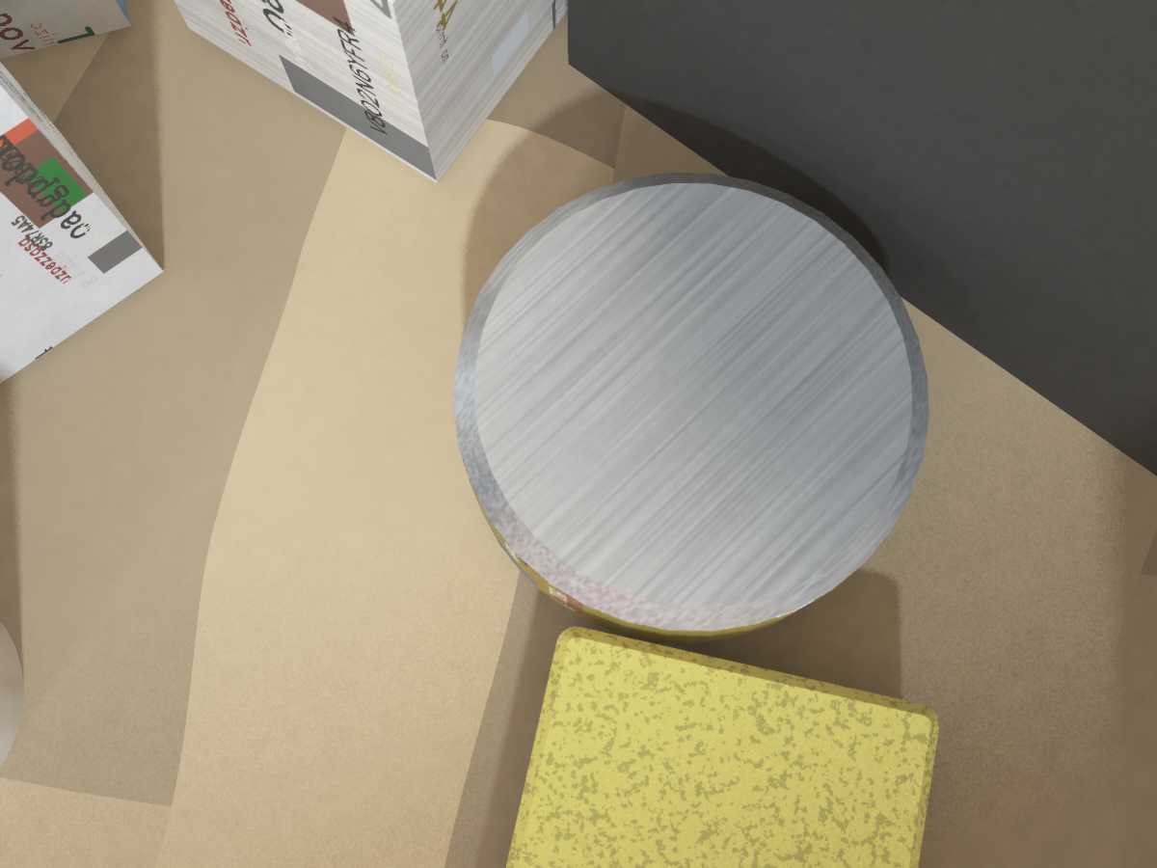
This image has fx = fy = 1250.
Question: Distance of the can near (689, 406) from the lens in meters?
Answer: ~0.219 m.

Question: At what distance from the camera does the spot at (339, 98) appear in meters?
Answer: ~0.256 m.

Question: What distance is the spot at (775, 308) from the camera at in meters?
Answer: ~0.223 m.

